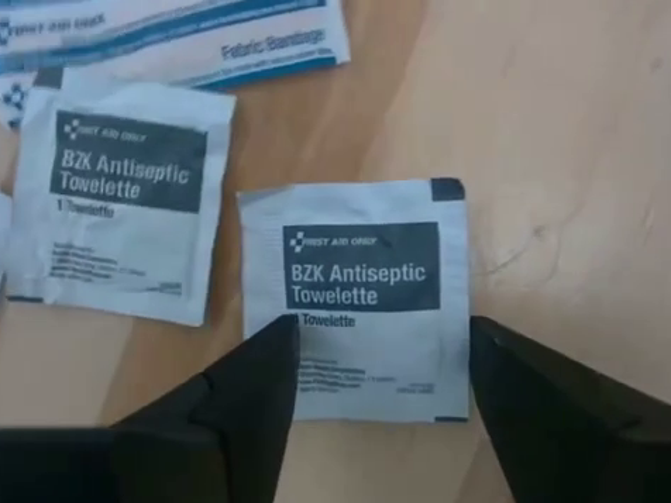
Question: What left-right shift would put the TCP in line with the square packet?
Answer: Left 6 millimeters.

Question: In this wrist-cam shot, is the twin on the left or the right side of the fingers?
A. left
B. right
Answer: A

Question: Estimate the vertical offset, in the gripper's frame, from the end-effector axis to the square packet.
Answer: Up 12 millimeters.

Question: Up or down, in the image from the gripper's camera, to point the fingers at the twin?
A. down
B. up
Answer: B

